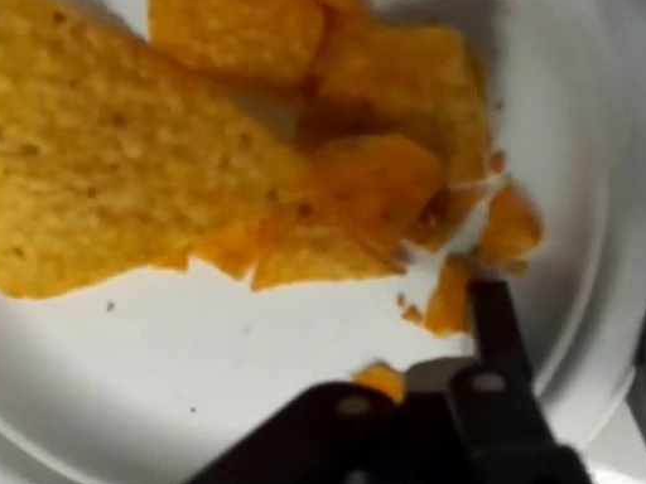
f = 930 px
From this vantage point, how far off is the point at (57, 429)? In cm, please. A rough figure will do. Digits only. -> 19
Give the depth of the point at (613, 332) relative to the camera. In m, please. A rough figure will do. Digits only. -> 0.16
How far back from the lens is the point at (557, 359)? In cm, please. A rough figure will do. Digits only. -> 16
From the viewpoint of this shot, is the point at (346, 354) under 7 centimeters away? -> nope
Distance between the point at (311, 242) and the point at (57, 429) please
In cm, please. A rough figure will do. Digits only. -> 7
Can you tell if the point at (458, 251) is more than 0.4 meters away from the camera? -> nope
